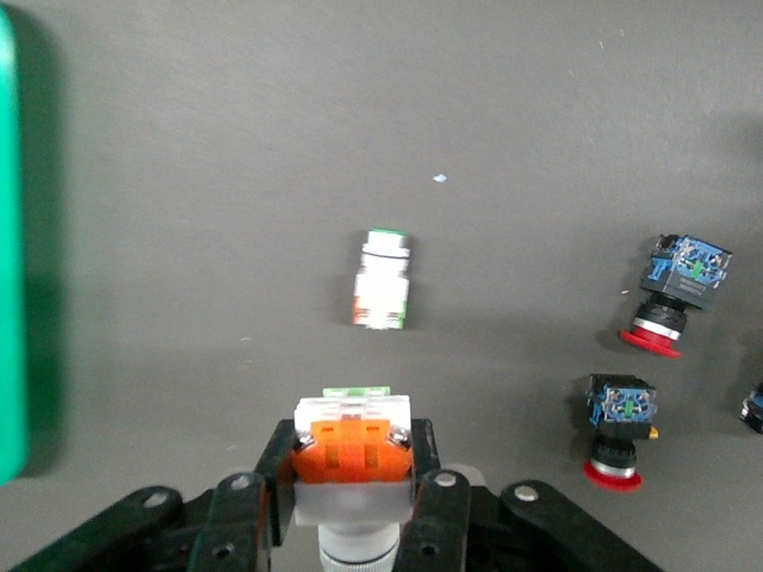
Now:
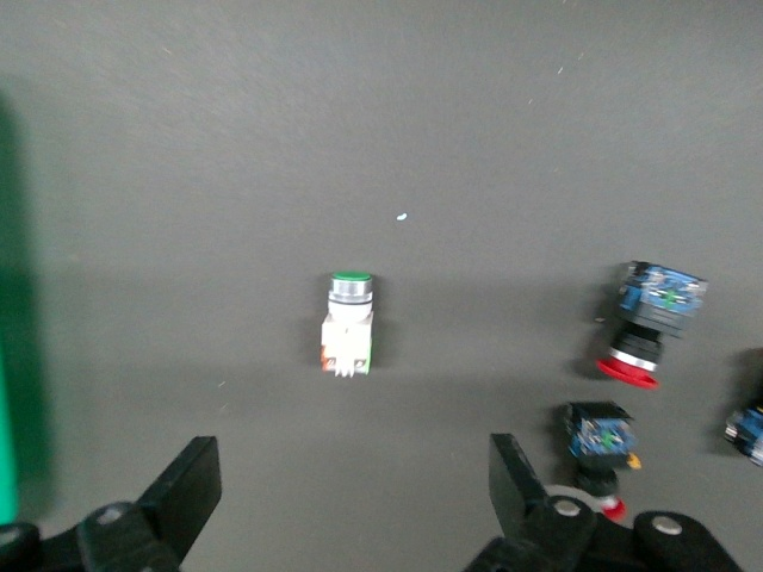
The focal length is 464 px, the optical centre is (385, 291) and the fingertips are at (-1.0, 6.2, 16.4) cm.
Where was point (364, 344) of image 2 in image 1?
[398, 296]
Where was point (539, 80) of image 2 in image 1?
[580, 52]
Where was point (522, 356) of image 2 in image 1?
[549, 324]
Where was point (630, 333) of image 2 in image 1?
[655, 302]
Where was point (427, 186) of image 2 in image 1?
[466, 149]
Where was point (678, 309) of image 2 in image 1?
[705, 280]
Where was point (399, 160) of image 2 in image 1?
[441, 122]
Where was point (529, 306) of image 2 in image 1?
[558, 274]
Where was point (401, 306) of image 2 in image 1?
[435, 267]
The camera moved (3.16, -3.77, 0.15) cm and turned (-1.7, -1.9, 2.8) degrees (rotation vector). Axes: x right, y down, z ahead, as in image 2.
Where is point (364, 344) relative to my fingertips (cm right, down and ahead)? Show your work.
Same point in image 1: (398, 296)
Lens distortion: small
Corrected for the turn = (398, 296) rotated by (1.7, 1.9, -2.8) degrees = (413, 281)
Disparity in y = 281 - 344 = -63 px
Pixels from centre = 281 - 291 = -10 px
Depth = (focal length × move down - pixels from centre × move ahead) / disparity = (464 × (-3.77) - (-10) × 0.15) / (-63) = (-1749.28 - (-1.5)) / (-63) = -1747.78 / (-63) = 27.7 cm
Right of the camera = (x - centre x) × depth / focal length = (364 - 385) × 27.7 / 464 = -1.3 cm
Down from the camera = (y - centre y) × depth / focal length = (344 - 291) × 27.7 / 464 = 3.2 cm
Offset = (right, down, depth) - fingertips = (-1.3, 3.2, 27.7) - (-1.0, 6.2, 16.4) = (-0.3, -3.0, 11.3) cm
If I closed now, would that point be between the fingertips? no
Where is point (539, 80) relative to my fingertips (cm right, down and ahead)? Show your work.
Same point in image 1: (580, 52)
Lens distortion: small
Corrected for the turn = (580, 52) rotated by (1.7, 1.9, -2.8) degrees = (589, 21)
Disparity in y = 21 - 80 = -59 px
Pixels from centre = 21 - 291 = -270 px
Depth = (focal length × move down - pixels from centre × move ahead) / disparity = (464 × (-3.77) - (-270) × 0.15) / (-59) = (-1749.28 - (-40.5)) / (-59) = -1708.78 / (-59) = 29.0 cm
Right of the camera ≈ 9.8 cm
Down from the camera ≈ -13.3 cm
Offset = (right, down, depth) - fingertips = (9.8, -13.3, 29.0) - (-1.0, 6.2, 16.4) = (10.8, -19.5, 12.6) cm
If I closed now, would that point be between the fingertips? no
